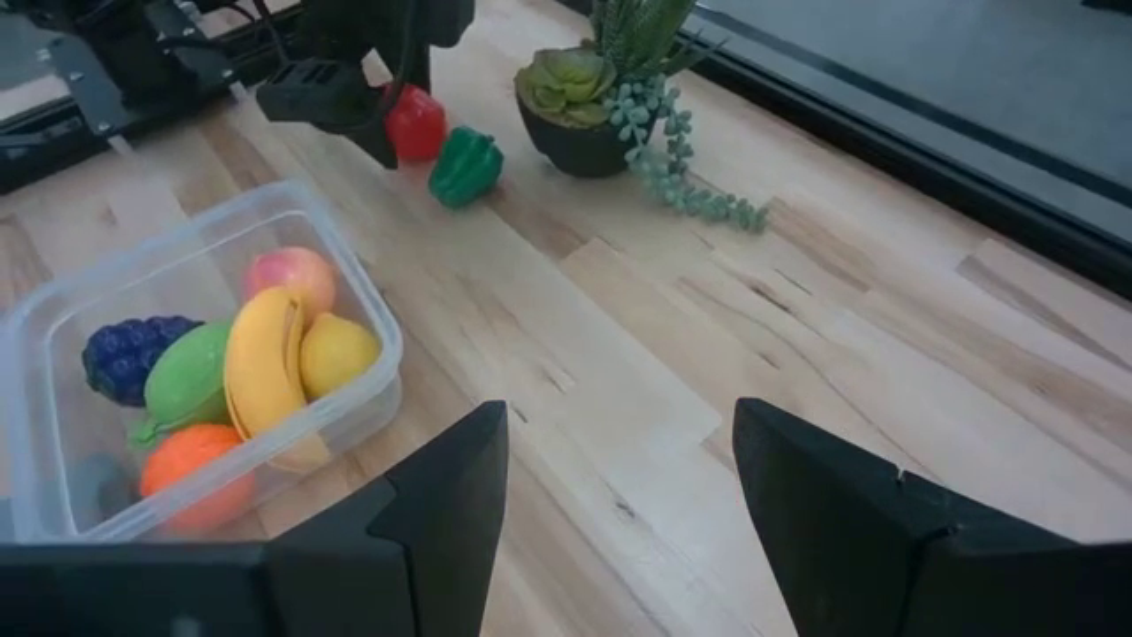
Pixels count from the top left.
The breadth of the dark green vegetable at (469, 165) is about 1.6 inches.
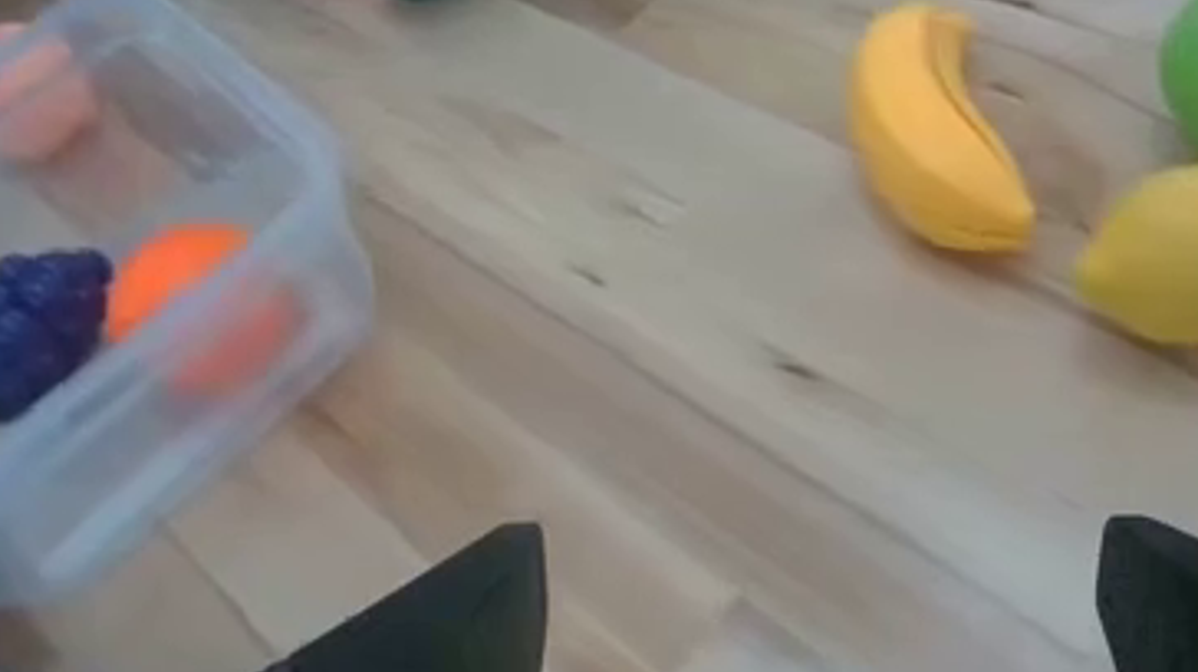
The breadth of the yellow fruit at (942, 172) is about 1.3 inches.
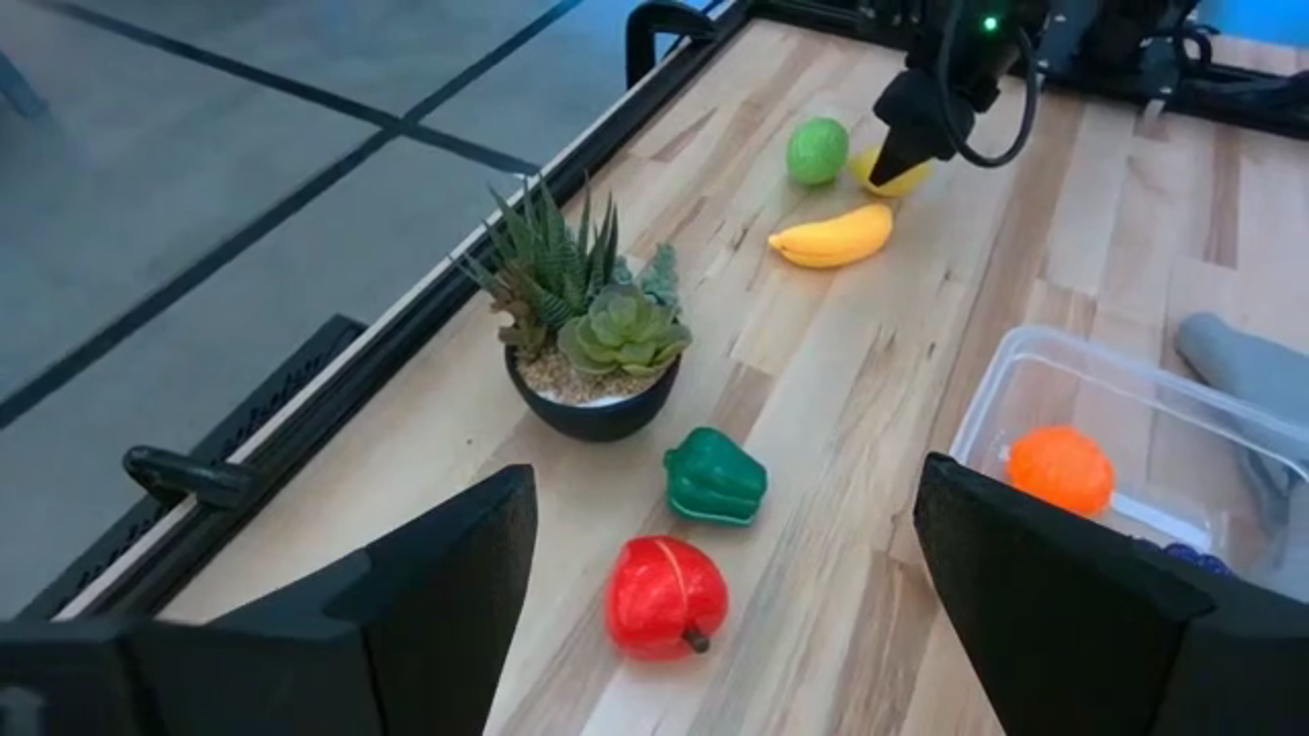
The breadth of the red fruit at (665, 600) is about 2.2 inches.
